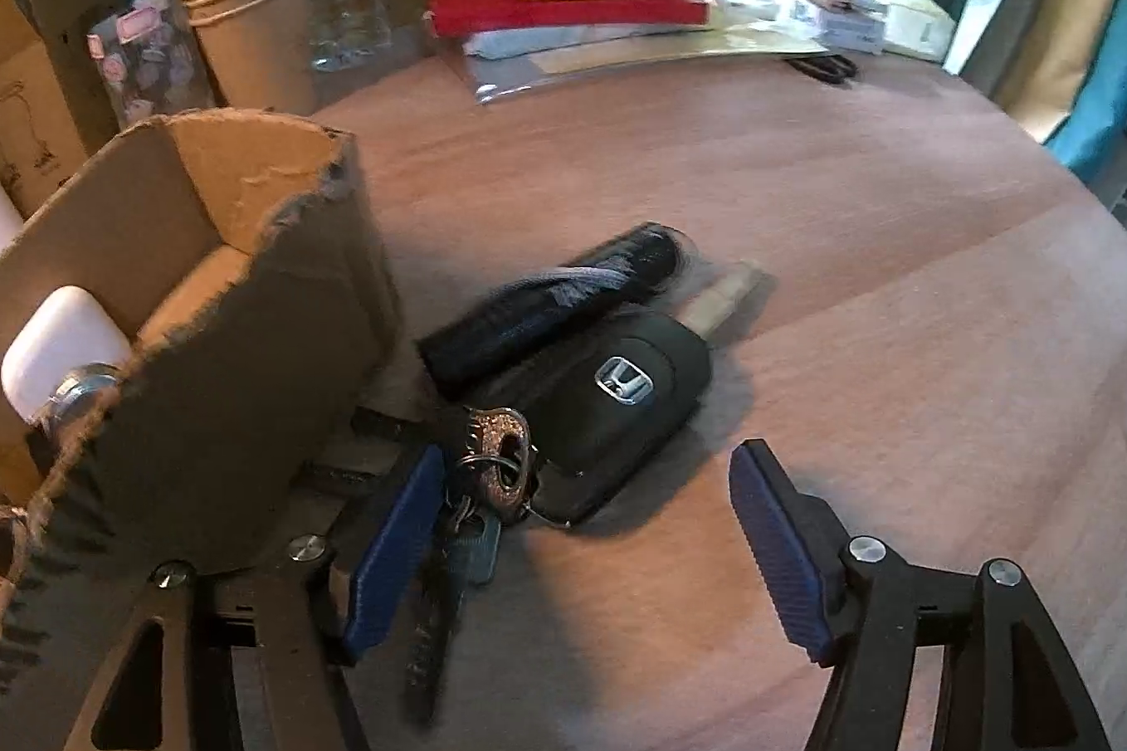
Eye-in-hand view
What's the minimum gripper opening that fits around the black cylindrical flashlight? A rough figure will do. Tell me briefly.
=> Measured across, the black cylindrical flashlight comes to 2 cm.
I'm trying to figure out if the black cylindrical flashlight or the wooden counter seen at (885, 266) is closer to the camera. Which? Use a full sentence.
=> Comparing the black cylindrical flashlight with the wooden counter, the nearer to the camera is the black cylindrical flashlight.
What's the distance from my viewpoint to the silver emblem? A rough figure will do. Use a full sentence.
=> The estimated depth of the silver emblem from the camera is 13 cm.
